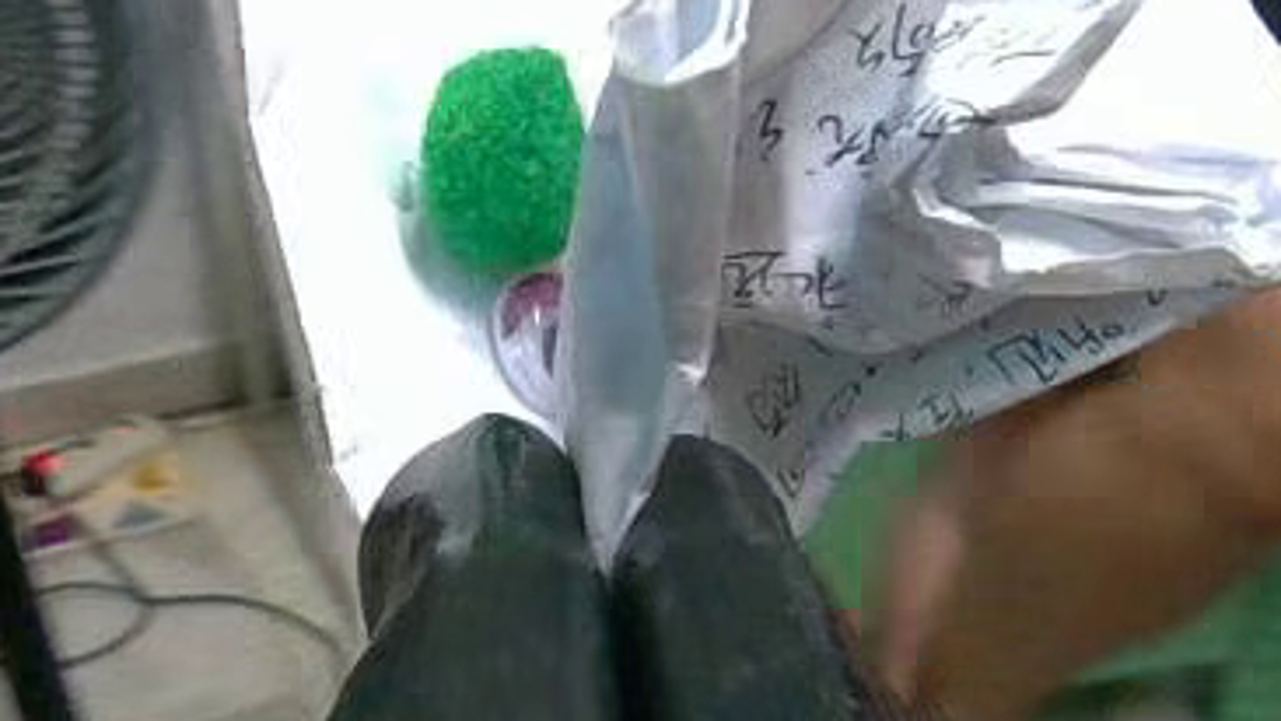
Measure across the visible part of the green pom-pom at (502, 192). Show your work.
Physical size ≈ 1.9 cm
Endpoints: (502, 50), (502, 274)
Size in the image = 274 - 50 = 224 px
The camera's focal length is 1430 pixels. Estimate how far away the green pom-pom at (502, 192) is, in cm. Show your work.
Depth = focal length · physical size / size in the image = 1430 · 1.9 / 224 = 12.1 cm
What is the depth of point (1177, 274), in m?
0.103
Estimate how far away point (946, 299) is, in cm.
10.5
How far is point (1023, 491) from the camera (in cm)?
73.8
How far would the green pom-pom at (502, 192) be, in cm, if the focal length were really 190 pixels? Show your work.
Depth = focal length · physical size / size in the image = 190 · 1.9 / 224 = 1.6 cm
